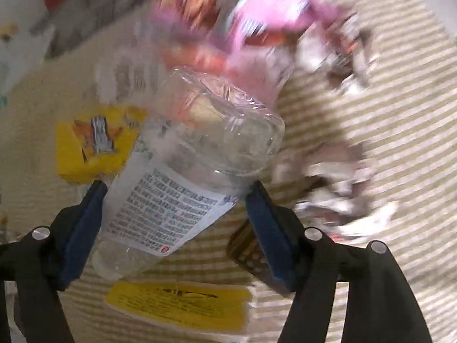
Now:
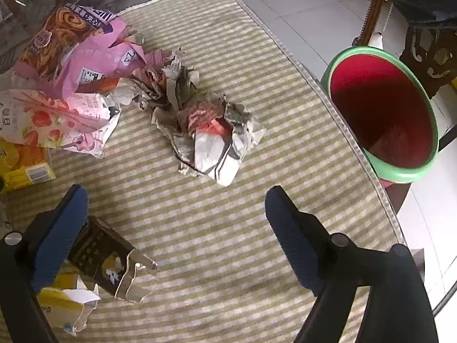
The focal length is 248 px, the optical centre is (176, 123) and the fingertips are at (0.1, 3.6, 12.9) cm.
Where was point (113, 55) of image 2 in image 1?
[288, 4]
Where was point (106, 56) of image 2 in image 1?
[280, 4]
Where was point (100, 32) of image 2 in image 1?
out of view
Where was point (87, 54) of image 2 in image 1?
out of view
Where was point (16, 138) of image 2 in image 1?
[156, 104]
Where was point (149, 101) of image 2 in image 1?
[333, 67]
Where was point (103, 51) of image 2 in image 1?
out of view
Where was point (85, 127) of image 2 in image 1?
[252, 92]
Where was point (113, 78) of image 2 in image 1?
[278, 33]
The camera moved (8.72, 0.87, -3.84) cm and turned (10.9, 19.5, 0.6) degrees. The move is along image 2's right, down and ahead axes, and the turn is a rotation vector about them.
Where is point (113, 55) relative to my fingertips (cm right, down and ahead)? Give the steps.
Match in image 1: (288, 4)
Lens distortion: too large to triangulate
Estimated depth ≈ 22.1 cm
Right of the camera ≈ -5.9 cm
Down from the camera ≈ -6.3 cm
Offset = (right, down, depth) - fingertips = (-5.9, -6.3, 22.1) - (0.1, 3.6, 12.9) = (-6.0, -9.9, 9.2) cm
Would the fingertips close on that exact spot? no
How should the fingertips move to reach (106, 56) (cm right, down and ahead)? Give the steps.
Match in image 1: (280, 4)
Lens distortion: too large to triangulate
Estimated depth ≈ 21.7 cm
Right of the camera ≈ -6.5 cm
Down from the camera ≈ -6.2 cm
Offset = (right, down, depth) - fingertips = (-6.5, -6.2, 21.7) - (0.1, 3.6, 12.9) = (-6.6, -9.8, 8.8) cm
Would the fingertips close on that exact spot? no
